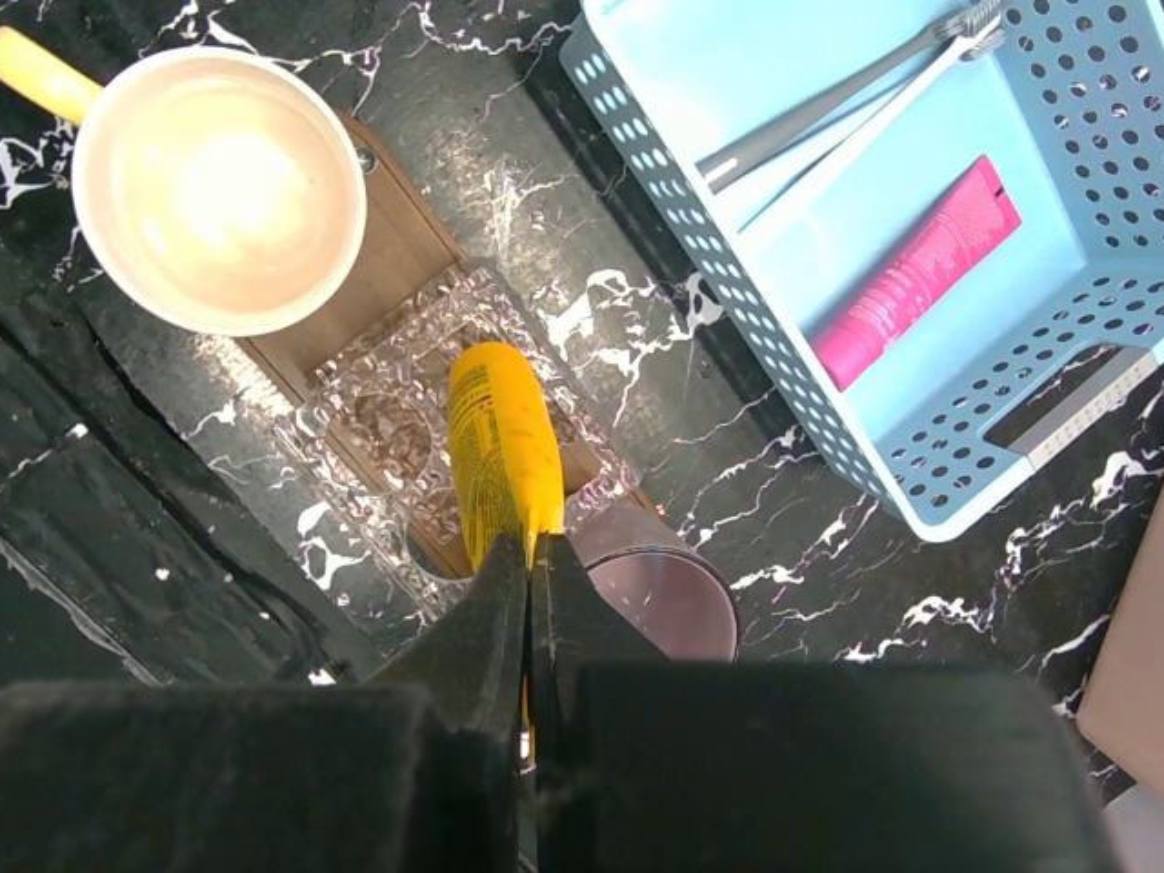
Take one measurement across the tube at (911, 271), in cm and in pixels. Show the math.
Real size ≈ 3.3 cm
Endpoints: (895, 255), (939, 299)
Size in the image = √((939 − 895)² + (299 − 255)²) = 62 px
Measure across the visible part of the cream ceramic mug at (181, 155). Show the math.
Real size ≈ 7.4 cm
Endpoints: (77, 215), (304, 85)
Size in the image = √((304 − 77)² + (215 − 85)²) = 262 px
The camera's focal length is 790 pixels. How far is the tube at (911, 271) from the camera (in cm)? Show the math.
Depth = focal length × real size / size in the image = 790 × 3.3 / 62 = 42.0 cm
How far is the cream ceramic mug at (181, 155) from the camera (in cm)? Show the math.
Depth = focal length × real size / size in the image = 790 × 7.4 / 262 = 22.3 cm
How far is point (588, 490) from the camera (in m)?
0.297
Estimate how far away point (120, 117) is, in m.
0.217
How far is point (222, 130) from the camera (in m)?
0.228
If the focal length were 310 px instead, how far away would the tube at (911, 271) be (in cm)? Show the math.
Depth = focal length × real size / size in the image = 310 × 3.3 / 62 = 16.5 cm
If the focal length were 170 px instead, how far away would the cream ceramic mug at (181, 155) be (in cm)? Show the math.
Depth = focal length × real size / size in the image = 170 × 7.4 / 262 = 4.8 cm
